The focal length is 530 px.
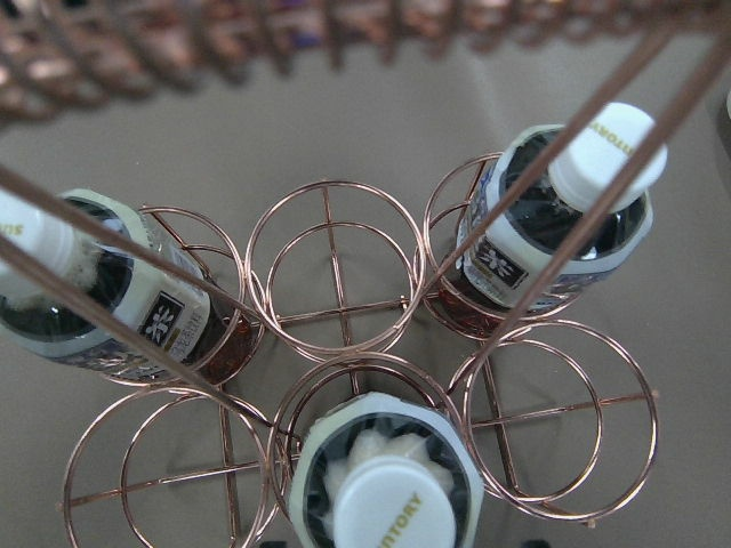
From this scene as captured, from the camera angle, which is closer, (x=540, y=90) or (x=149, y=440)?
(x=149, y=440)

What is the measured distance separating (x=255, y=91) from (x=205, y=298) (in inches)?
8.91

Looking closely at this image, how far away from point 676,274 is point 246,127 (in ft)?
1.080

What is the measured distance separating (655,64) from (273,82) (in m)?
0.302

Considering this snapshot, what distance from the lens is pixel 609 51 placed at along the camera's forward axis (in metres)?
0.424

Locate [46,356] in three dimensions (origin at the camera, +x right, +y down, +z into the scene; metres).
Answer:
(-0.108, 0.027, 0.179)

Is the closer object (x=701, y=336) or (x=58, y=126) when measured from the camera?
(x=701, y=336)

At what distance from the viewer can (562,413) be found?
1.134 ft

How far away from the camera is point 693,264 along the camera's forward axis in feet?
1.230

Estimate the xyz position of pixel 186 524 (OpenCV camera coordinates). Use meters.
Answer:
(-0.109, 0.151, 0.324)

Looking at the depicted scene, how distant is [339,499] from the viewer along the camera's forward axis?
0.137 m

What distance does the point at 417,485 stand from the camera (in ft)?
0.437

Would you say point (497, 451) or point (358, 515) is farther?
point (497, 451)

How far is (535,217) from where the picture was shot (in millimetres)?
193

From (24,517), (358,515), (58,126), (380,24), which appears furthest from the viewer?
(58,126)

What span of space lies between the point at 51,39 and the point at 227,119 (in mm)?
327

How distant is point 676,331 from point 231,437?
12.03 inches

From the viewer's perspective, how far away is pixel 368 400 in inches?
6.89

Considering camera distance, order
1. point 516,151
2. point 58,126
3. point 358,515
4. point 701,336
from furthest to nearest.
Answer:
point 58,126
point 701,336
point 516,151
point 358,515

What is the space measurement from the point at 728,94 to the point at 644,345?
0.212 m

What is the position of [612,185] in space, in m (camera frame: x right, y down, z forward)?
(0.063, -0.023, 0.135)

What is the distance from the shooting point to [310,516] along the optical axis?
160mm

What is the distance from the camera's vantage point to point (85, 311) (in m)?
0.128
